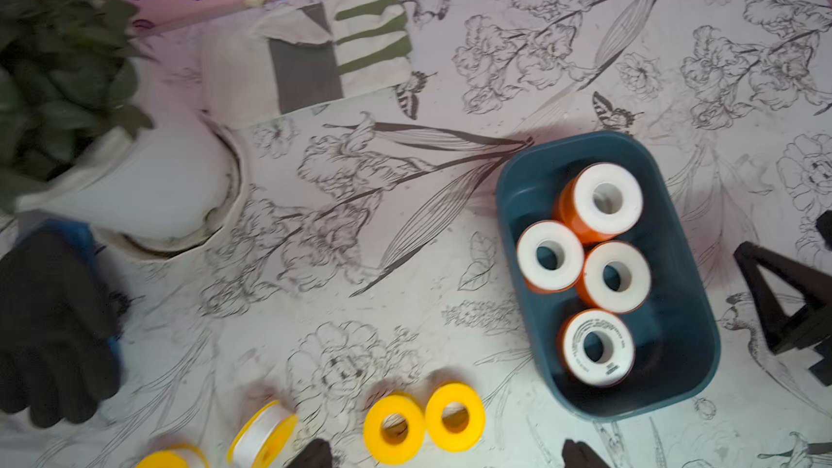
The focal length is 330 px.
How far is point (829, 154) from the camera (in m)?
0.396
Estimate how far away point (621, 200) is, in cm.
31.9
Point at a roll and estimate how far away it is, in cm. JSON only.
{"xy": [600, 203], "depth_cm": 33.8}
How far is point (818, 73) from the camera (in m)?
0.414
